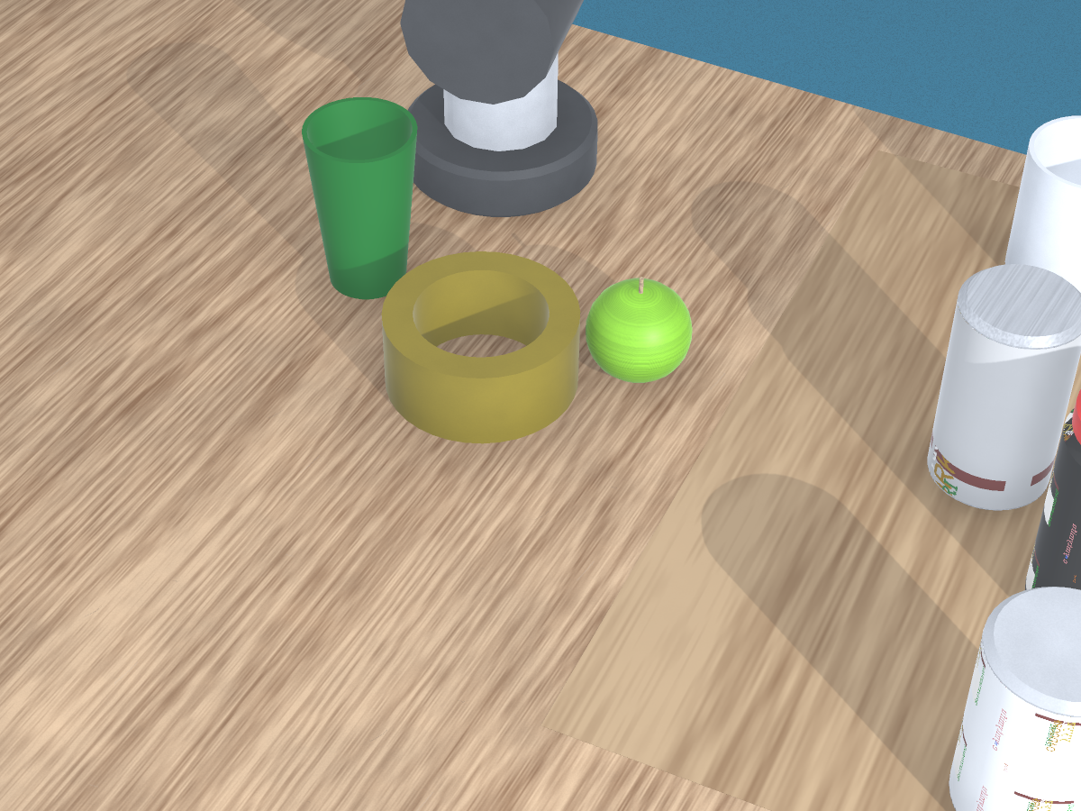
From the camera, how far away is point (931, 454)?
111.6 centimetres

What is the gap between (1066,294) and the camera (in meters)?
1.048

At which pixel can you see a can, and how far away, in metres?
[1005, 386], 1.042 metres

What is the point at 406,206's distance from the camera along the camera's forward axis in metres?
1.199

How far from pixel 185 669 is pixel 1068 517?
0.436 m

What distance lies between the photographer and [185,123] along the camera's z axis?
136.6 cm

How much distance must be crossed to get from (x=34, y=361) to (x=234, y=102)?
0.280 m

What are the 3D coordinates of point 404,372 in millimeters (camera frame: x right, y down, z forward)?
(-74, -18, 1129)

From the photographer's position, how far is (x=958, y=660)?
3.369ft

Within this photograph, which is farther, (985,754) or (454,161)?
(454,161)

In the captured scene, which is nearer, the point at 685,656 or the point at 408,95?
the point at 685,656

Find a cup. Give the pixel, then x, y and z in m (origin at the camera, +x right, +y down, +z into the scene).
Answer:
(362, 190), at (-0.101, -0.122, 1.168)

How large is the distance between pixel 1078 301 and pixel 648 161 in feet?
1.224

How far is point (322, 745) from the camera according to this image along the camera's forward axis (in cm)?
98.3

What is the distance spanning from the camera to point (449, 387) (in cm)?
111.5

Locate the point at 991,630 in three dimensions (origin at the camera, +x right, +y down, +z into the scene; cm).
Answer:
(19.6, 9.8, 89.7)

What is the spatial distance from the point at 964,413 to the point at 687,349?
170 mm

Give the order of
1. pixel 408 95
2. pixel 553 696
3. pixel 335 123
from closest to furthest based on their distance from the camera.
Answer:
pixel 553 696
pixel 335 123
pixel 408 95

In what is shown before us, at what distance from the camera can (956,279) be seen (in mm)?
1252
